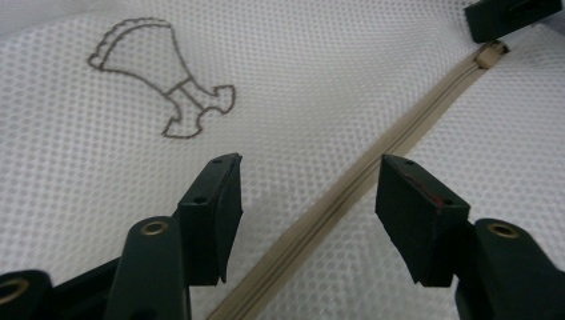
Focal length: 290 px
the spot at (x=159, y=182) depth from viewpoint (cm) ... 14.1
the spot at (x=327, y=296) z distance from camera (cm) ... 12.7
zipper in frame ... yes
